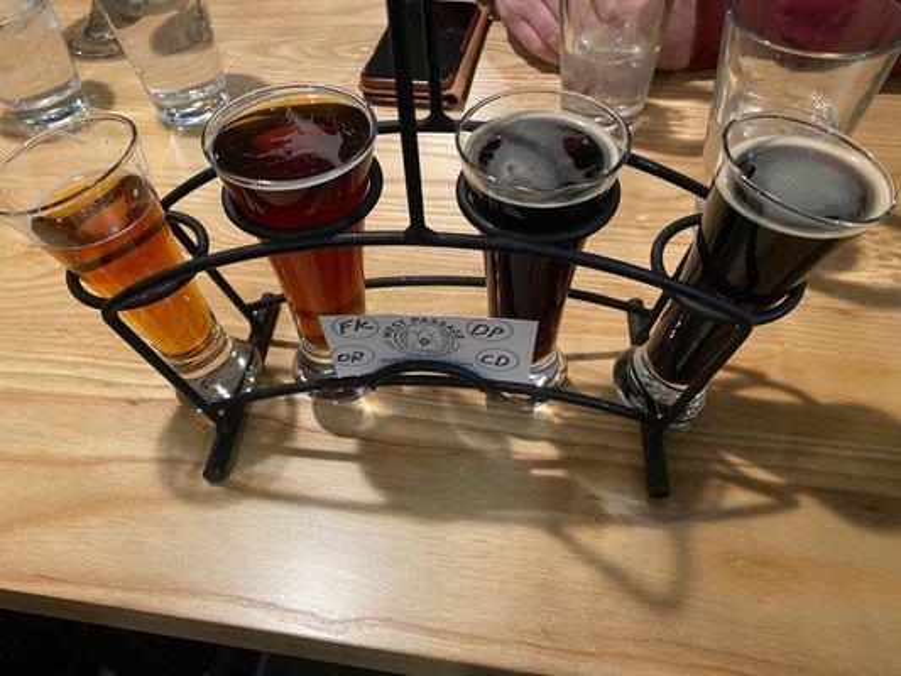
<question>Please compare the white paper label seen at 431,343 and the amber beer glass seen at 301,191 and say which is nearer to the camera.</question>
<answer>The amber beer glass.</answer>
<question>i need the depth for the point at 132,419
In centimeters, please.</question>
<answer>50.7 centimeters.</answer>
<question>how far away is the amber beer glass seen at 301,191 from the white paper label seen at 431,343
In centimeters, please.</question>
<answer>9.7 centimeters.</answer>
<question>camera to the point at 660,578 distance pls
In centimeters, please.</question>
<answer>44.0 centimeters.</answer>
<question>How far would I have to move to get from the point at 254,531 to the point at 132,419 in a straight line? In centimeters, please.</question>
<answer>9.2 centimeters.</answer>
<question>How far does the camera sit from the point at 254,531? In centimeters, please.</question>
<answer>46.3 centimeters.</answer>
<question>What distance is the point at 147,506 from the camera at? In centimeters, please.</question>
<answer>47.4 centimeters.</answer>
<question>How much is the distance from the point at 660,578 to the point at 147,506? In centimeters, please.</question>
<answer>22.8 centimeters.</answer>
